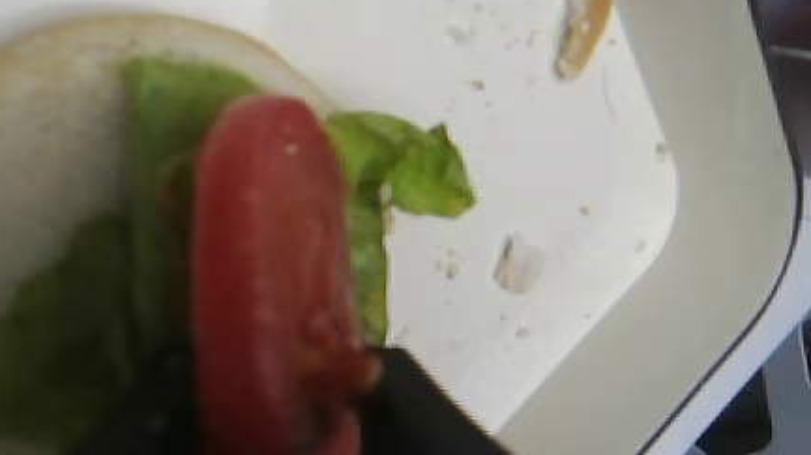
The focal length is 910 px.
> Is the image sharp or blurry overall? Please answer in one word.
Blurry
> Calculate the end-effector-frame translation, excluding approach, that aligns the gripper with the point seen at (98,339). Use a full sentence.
The lateral and vertical move bringing the gripper in line with the point seen at (98,339) is 2.7 cm left and 0.2 cm up.
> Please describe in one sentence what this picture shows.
A close-up view shows a slice of tomato and green lettuce over a piece of bread, with crumbs scattered on a white tray.
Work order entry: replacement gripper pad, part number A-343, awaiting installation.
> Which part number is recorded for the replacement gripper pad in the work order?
Part number A-343
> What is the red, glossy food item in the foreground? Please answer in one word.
Tomato
